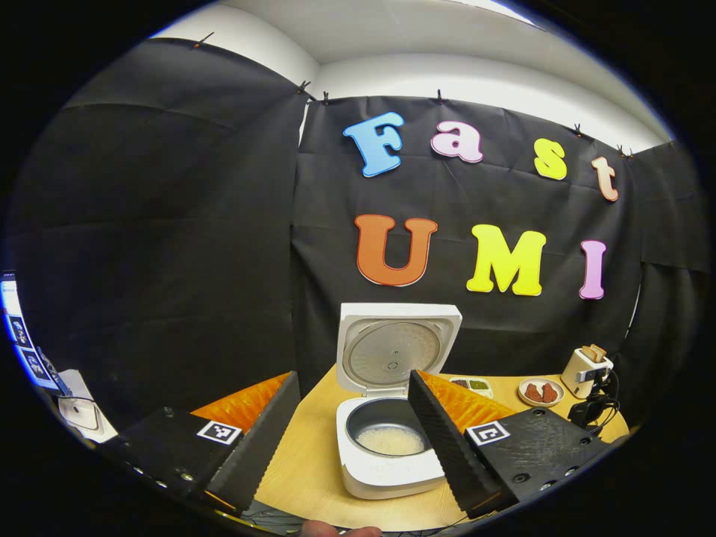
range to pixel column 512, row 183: 29.3 in
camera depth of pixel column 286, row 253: 35.9 in
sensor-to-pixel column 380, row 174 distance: 34.4 in
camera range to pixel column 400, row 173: 33.7 in
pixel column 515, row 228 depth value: 30.2 in
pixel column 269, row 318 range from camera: 33.5 in
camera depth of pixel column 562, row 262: 28.2 in
